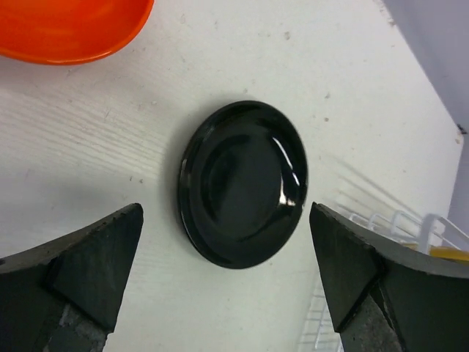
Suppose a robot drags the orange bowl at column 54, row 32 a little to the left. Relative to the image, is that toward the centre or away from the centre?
away from the centre

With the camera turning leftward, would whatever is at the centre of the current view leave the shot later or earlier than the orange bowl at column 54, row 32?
earlier

